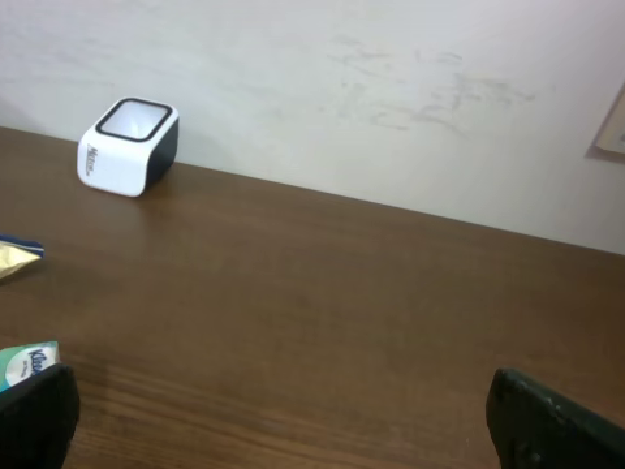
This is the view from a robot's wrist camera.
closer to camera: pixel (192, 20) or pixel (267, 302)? Closer: pixel (267, 302)
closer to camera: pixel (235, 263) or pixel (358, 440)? Closer: pixel (358, 440)
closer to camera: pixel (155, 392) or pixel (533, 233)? Closer: pixel (155, 392)
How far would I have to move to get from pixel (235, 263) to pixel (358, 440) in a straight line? Close to 21.0 centimetres.
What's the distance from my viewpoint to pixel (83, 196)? Its depth is about 48.2 centimetres.
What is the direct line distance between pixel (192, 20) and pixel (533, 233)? That's roughly 55.8 centimetres.
